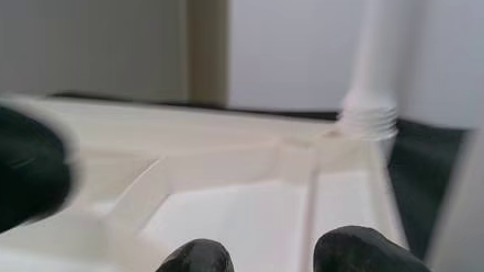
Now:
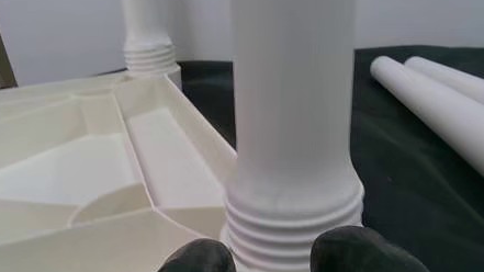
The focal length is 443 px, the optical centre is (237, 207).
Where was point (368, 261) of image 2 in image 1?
on the gripper
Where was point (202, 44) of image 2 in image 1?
[415, 109]
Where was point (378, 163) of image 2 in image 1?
out of view
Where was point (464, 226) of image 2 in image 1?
out of view
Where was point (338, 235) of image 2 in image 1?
on the gripper
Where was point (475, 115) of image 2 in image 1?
out of view
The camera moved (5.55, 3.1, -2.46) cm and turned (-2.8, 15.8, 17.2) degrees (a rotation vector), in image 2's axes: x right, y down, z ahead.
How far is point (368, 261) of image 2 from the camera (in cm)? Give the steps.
Same point in image 1: it moves with the camera, so can't triangulate
Estimated depth ≈ 7.8 cm
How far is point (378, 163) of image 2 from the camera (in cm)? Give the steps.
Same point in image 1: out of view, so can't triangulate
Estimated depth ≈ 29.4 cm
